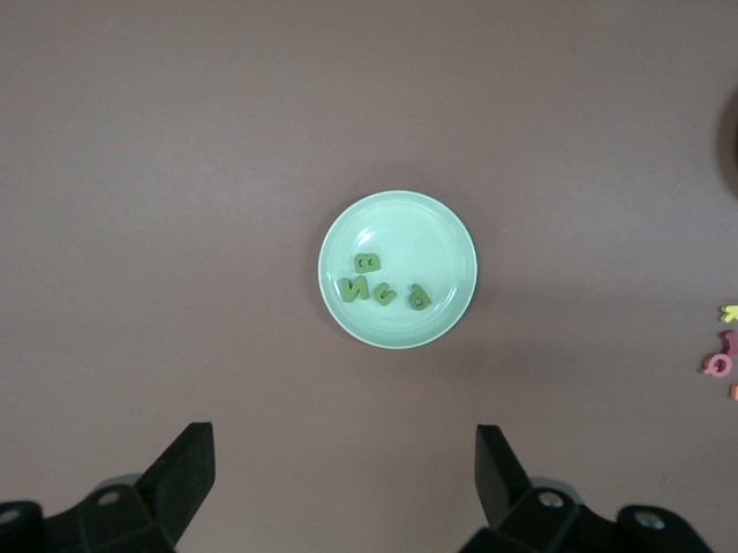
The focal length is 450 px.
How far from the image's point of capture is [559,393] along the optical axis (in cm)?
61.4

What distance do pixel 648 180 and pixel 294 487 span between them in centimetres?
63.5

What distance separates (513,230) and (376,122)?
22.7 centimetres

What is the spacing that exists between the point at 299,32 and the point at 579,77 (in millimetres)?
361

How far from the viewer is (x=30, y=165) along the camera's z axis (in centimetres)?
56.4

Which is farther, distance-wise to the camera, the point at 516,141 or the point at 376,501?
the point at 376,501

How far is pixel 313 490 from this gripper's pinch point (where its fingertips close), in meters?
0.516

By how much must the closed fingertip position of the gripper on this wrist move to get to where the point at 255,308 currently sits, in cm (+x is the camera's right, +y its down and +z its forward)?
(-14.5, -2.7, 42.7)

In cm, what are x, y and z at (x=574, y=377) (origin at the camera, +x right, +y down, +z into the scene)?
(27.8, 13.2, 61.2)

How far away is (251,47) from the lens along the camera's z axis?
55.6 cm

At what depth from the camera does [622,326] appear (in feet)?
1.987

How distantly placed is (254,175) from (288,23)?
0.193 meters

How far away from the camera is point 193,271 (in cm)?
58.4

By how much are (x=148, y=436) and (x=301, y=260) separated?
32.1 centimetres

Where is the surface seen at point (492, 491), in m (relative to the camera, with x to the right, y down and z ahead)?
(0.035, 0.061, 0.128)

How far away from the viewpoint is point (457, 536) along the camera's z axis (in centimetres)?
63.4

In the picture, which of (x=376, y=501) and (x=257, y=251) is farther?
(x=376, y=501)

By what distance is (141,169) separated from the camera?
0.568 meters

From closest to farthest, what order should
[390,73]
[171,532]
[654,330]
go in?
[171,532]
[390,73]
[654,330]

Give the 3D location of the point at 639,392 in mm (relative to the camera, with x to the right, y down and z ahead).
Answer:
(371, 154, 616)

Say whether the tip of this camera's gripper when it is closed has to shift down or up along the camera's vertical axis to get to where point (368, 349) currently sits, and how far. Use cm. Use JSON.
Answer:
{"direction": "down", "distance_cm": 2.9}

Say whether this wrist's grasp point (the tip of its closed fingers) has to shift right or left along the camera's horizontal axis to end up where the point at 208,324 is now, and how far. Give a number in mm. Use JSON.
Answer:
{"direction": "left", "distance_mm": 208}

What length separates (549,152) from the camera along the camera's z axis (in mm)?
578

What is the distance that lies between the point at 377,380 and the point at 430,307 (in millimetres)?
123

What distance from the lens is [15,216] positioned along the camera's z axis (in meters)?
0.570

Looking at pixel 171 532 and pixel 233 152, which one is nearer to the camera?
pixel 171 532

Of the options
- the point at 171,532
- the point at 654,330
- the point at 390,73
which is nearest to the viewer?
the point at 171,532
